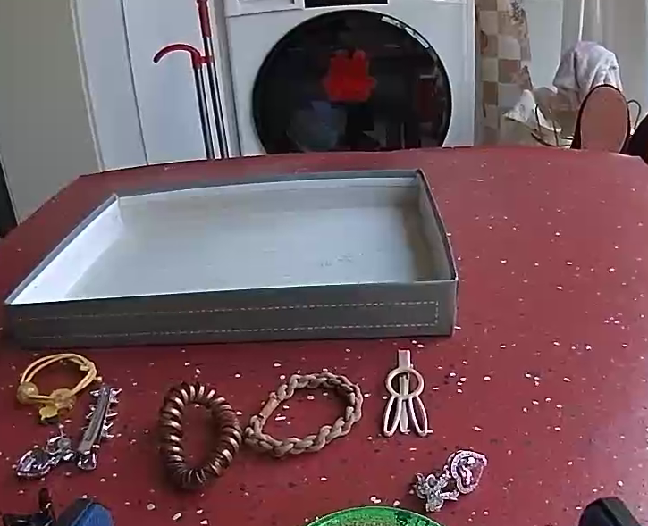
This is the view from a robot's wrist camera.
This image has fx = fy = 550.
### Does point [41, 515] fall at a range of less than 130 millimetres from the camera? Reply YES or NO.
NO.

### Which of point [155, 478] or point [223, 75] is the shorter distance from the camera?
Point [155, 478].

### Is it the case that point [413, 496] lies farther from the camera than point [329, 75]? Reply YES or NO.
NO.

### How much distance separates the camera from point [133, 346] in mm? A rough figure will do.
331 millimetres.

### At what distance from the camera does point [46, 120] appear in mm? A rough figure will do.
1080 millimetres.

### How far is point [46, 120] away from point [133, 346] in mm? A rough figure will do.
972 millimetres.

